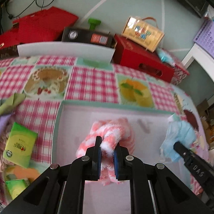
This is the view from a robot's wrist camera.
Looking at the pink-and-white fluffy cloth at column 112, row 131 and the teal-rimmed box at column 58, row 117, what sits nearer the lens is the pink-and-white fluffy cloth.
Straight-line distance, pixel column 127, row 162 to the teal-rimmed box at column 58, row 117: 13 cm.
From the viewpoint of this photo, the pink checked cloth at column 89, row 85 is 24 cm away.
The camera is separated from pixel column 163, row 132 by 23 cm.
